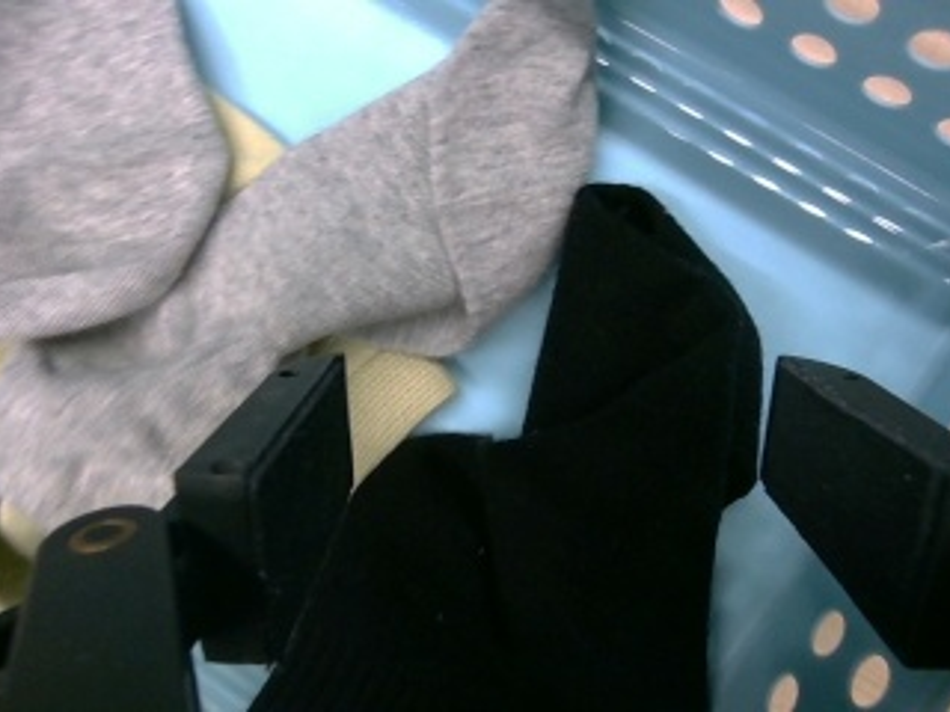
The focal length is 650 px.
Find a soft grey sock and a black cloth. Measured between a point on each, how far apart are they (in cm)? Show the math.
Soft grey sock: at (384, 241), depth: about 13.0 cm
Black cloth: at (512, 594), depth: about 12.7 cm
Offset in the image plane: about 7.4 cm
Depth offset = 13.0 - 12.7 = 0.3 cm
Total distance = sqrt(offset in the image plane^2 + depth offset^2) = sqrt(7.4^2 + 0.3^2) = 7.4 cm
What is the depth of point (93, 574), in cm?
5.6
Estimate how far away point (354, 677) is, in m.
0.113
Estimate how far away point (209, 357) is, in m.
0.119
